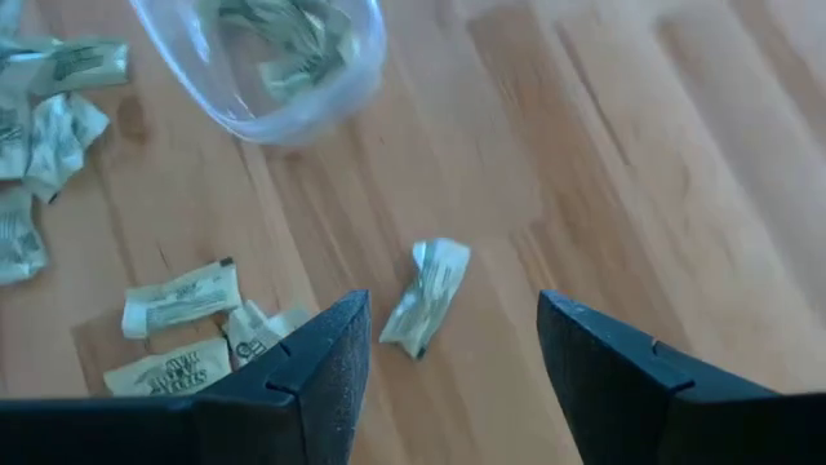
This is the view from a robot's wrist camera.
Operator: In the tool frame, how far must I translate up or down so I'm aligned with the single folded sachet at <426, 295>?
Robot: 46 mm down
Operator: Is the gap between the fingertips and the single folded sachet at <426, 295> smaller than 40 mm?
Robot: no
